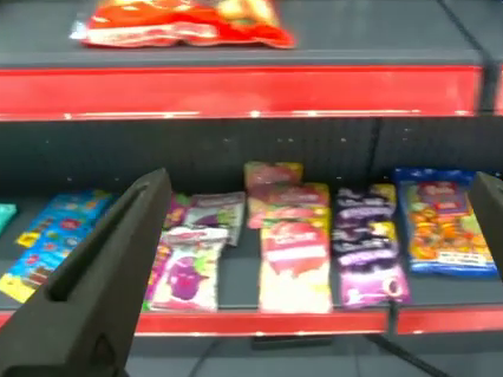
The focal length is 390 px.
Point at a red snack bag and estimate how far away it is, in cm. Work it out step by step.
Position in the image: (150, 13)
Opposite edges: (94, 14), (275, 15)
Span in the image = √((275 − 94)² + (15 − 14)²) = 181 px
True span ≈ 15.3 cm
Depth = focal length × true span ÷ span in the image = 390 × 15.3 ÷ 181 = 33.0 cm
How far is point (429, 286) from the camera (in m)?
0.633
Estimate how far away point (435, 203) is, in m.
0.710
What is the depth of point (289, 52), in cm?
31.7
